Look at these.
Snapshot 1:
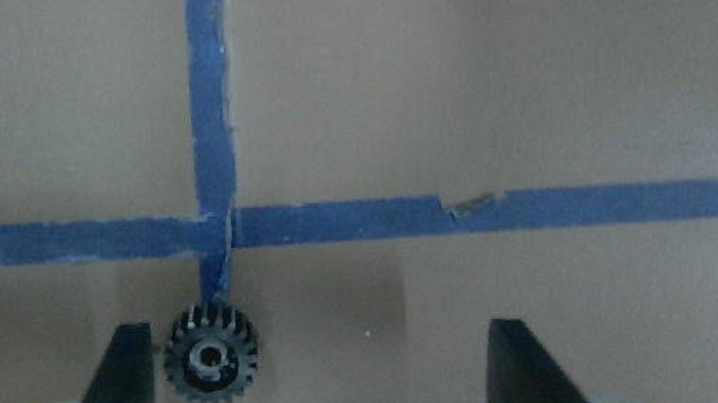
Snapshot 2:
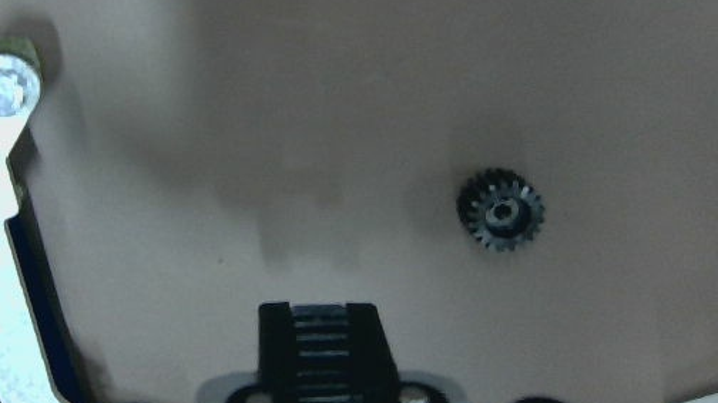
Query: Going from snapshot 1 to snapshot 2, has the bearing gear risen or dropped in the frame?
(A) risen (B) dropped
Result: A
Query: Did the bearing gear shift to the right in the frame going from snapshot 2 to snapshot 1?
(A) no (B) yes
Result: A
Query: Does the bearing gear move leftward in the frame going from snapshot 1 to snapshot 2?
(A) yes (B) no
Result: B
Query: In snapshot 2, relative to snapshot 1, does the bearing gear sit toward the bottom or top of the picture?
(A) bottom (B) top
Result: B
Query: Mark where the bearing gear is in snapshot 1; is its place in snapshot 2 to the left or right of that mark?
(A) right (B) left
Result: A
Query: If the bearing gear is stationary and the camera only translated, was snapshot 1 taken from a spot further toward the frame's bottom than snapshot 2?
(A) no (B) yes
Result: A
